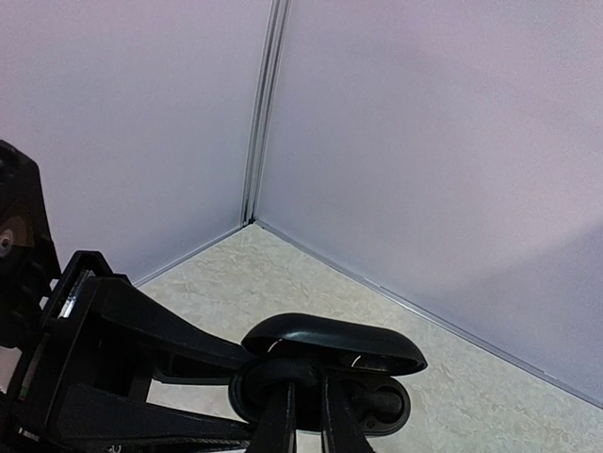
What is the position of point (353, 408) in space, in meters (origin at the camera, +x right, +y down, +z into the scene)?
(0.017, 0.060, 0.094)

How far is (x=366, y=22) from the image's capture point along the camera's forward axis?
546 mm

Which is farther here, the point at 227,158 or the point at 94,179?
the point at 227,158

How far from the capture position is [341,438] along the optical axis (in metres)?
0.06

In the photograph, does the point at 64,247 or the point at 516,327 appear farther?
the point at 516,327

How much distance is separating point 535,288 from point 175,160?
0.79 metres

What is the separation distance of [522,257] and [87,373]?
26.91 inches

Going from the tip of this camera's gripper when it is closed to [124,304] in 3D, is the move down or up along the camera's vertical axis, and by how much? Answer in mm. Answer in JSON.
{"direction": "up", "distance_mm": 22}

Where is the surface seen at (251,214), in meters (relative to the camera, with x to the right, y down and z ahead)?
(-0.146, -0.029, 0.904)

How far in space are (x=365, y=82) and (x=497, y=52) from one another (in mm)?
270

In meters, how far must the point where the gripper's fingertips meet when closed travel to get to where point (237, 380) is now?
0.02

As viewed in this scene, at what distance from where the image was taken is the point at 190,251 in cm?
76.2

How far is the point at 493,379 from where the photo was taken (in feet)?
1.75

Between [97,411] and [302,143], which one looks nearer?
[97,411]

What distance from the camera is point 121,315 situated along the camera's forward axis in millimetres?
104

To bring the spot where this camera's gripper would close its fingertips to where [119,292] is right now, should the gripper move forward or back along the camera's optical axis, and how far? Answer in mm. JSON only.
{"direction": "forward", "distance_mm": 17}

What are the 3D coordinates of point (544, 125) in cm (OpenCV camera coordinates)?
(42.5, -17.4, 43.7)

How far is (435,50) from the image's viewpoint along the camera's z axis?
498mm

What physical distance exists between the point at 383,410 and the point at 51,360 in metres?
0.12

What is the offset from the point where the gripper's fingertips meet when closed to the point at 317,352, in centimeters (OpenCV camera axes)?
(0.3, -1.1, 0.6)

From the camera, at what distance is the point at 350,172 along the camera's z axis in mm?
693

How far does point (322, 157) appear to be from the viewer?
71.8 cm

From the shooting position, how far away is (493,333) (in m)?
0.62

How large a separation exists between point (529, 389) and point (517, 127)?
1.783 feet

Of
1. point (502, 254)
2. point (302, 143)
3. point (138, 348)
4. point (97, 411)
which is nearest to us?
point (97, 411)

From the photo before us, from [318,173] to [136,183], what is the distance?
0.40 metres

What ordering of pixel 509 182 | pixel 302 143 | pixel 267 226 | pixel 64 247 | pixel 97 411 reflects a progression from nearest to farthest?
pixel 97 411 < pixel 64 247 < pixel 509 182 < pixel 302 143 < pixel 267 226
